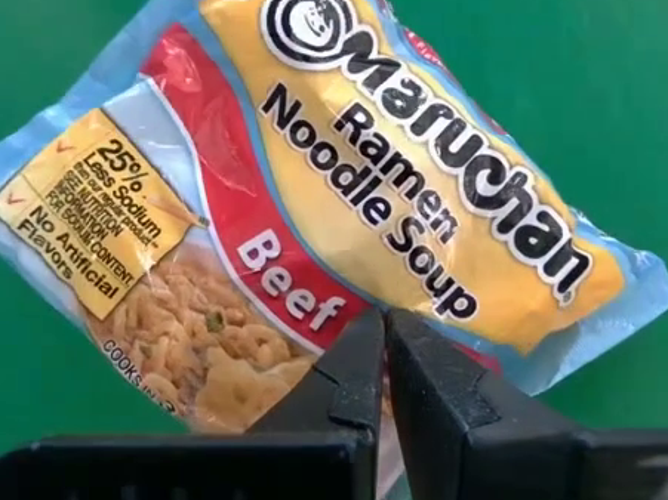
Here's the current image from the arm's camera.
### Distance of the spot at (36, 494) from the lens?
3.6 centimetres

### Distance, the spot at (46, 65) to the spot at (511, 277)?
15.0 centimetres

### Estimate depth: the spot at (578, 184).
13.0 centimetres

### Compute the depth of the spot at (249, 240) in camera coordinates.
10.8 centimetres

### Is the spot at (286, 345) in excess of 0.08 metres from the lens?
Yes

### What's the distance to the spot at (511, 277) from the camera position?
10.4 centimetres

